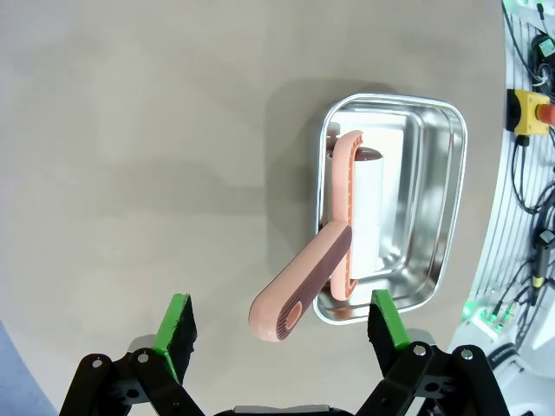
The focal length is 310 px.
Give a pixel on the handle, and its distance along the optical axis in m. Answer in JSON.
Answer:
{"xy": [299, 281], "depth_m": 0.151}

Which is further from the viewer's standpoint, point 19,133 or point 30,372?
point 30,372

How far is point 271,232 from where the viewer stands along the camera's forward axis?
0.27 metres

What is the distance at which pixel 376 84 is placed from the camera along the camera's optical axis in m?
0.24

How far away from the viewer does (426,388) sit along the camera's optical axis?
3.60 inches

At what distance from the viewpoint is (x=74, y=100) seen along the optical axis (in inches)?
7.95

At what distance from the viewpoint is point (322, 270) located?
17.1 cm

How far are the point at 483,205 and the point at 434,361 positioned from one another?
296 millimetres

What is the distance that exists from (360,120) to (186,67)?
0.15 meters

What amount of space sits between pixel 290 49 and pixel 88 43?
162 millimetres

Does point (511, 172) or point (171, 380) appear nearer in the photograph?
point (171, 380)

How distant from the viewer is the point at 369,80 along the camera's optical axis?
24.3 centimetres

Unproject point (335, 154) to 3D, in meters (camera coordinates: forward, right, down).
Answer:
(0.208, 0.039, -0.039)

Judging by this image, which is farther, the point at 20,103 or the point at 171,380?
the point at 20,103

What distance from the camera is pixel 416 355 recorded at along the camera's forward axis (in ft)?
0.30

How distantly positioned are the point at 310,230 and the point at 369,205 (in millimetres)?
67

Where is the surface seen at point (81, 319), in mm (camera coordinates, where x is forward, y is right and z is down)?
(267, -200, 109)

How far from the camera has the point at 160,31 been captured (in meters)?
0.20
